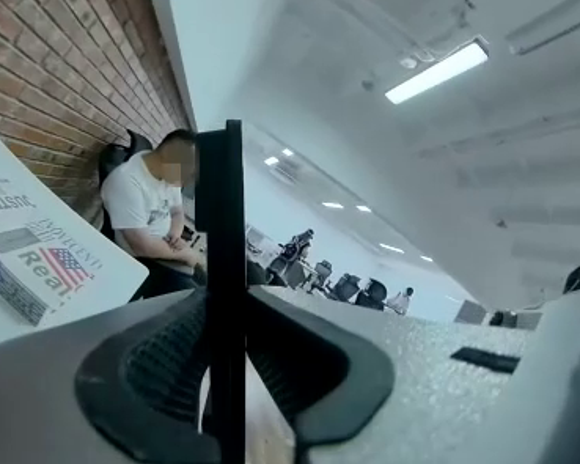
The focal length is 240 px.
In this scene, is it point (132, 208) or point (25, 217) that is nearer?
point (25, 217)

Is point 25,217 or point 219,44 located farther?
point 219,44

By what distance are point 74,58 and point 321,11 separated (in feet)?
8.057

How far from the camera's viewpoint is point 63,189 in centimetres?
80.8

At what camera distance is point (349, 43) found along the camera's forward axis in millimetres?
2130

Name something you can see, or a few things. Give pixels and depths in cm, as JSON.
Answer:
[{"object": "flat black plastic telephone handset", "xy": [225, 198], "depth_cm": 9.6}]

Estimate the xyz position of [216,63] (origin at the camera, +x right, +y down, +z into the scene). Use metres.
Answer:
(-0.451, -1.123, 1.279)

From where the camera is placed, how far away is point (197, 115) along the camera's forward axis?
1.720m

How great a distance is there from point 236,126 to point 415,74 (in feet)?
8.856

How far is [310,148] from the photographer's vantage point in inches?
128.68

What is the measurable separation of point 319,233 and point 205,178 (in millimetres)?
6369

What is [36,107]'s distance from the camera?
0.388m

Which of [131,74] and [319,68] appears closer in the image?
[131,74]

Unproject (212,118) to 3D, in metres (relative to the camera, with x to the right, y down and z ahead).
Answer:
(-0.863, -1.312, 2.452)

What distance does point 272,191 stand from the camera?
6194 millimetres

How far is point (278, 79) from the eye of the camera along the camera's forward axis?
2884 mm

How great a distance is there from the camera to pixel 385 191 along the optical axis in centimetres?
373.9

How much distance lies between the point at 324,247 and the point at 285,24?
520.1cm
